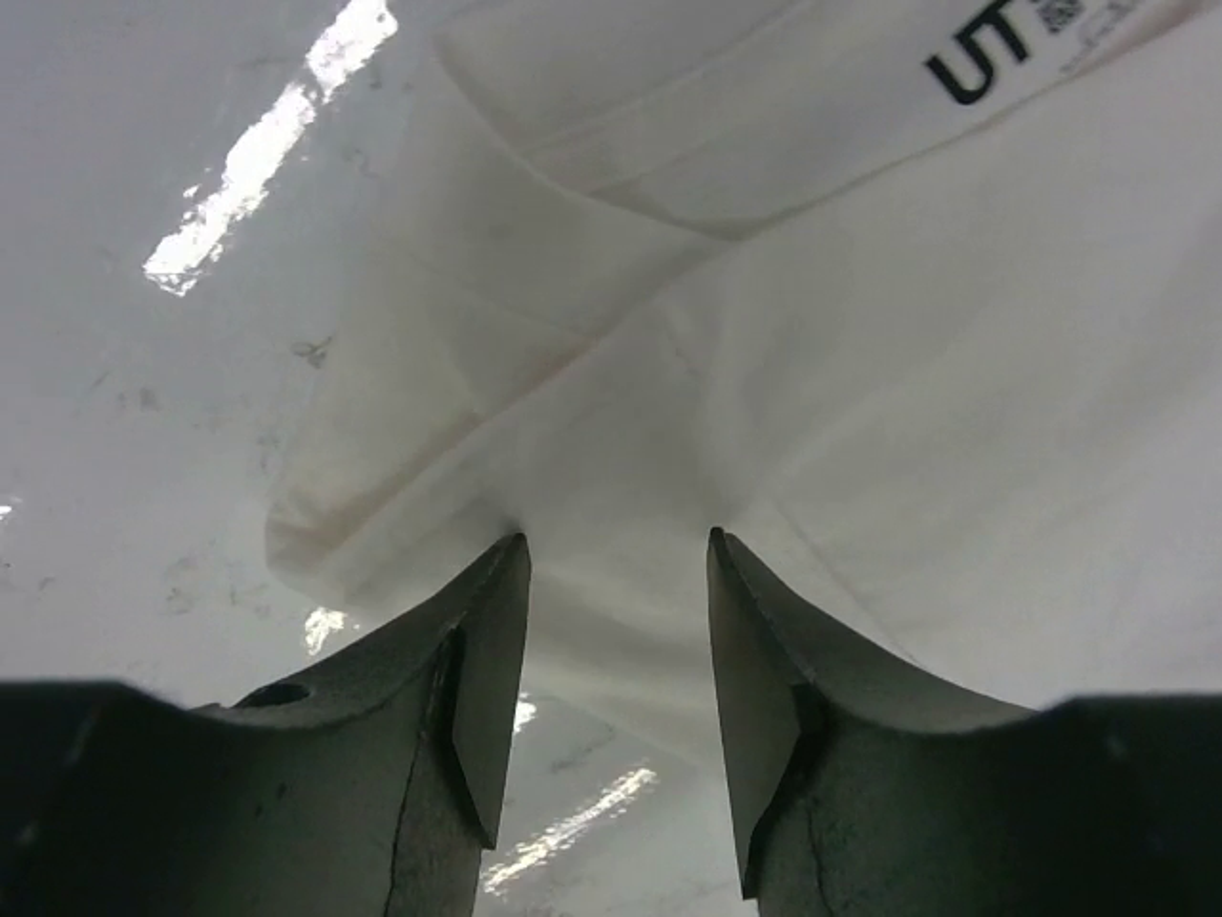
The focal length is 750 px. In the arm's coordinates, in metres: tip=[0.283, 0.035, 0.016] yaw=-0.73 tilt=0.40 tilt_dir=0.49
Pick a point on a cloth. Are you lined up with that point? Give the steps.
Cloth: at (842, 281)
Going straight down, the gripper lands at: (606, 528)
Error right in the picture: about 0.045 m
Error up in the picture: about 0.051 m
Picture right, in the arm's axes = (cos(yaw), sin(yaw)) = (cos(-0.73), sin(-0.73)) = (0.745, -0.667)
Picture up, in the arm's axes = (-sin(yaw), cos(yaw)) = (0.667, 0.745)
Move = error right * picture right + error up * picture up = 0.045 * (0.745, -0.667) + 0.051 * (0.667, 0.745) = (0.068, 0.008) m
Target = tip + move = (0.283, 0.035) + (0.068, 0.008) = (0.351, 0.043) m
Distance to move = sqrt(0.068^2 + 0.008^2) = 0.068 m
Lined up (within 0.02 m)? 0.068 >= 0.02, so no
